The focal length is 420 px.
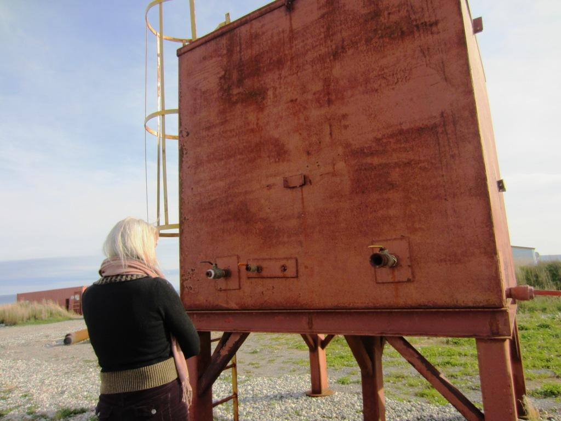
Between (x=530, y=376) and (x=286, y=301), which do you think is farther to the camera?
(x=530, y=376)

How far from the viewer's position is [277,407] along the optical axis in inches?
234

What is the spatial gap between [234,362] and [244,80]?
131 inches

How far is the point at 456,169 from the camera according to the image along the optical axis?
269 centimetres

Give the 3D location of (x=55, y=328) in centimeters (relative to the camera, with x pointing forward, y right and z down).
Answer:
(1953, -1058, 551)

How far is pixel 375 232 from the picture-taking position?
2918mm

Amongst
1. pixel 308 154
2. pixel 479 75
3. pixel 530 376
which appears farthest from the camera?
pixel 530 376

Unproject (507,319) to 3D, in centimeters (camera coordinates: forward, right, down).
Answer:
(247, 134, 64)

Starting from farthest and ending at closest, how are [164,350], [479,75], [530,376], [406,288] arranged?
[530,376] > [479,75] > [406,288] > [164,350]

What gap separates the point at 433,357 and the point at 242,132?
6.82 metres

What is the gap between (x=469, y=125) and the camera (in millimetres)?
2670

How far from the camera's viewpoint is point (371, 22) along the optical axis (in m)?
3.15

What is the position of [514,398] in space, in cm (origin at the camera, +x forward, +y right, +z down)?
(248, 139, 112)

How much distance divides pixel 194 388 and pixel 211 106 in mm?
2629

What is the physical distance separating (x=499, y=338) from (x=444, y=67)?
1.77 meters

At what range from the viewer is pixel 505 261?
3.56 m

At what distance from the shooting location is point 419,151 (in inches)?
111

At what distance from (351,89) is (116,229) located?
78.5 inches

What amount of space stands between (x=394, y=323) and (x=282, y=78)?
215 cm

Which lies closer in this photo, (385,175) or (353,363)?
(385,175)

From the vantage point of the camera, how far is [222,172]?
12.3 ft

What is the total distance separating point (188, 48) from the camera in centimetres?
425

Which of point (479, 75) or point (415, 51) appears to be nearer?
point (415, 51)
